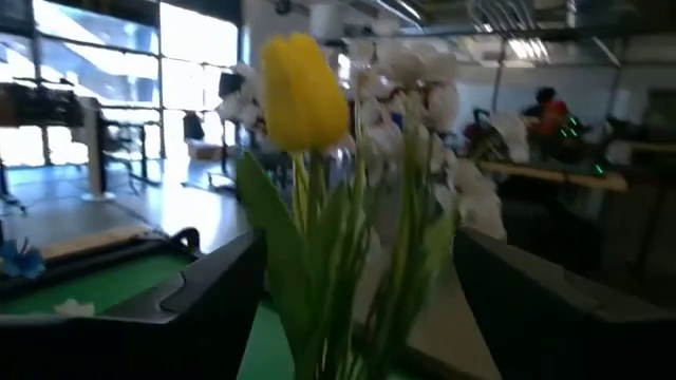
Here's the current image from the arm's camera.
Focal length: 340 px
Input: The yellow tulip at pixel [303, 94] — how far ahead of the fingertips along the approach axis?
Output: 43 mm.
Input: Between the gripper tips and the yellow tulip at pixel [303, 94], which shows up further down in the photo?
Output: The gripper tips.
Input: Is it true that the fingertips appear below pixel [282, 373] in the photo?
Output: No.
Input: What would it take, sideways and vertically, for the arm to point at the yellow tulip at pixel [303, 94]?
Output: Left by 24 mm, up by 42 mm.
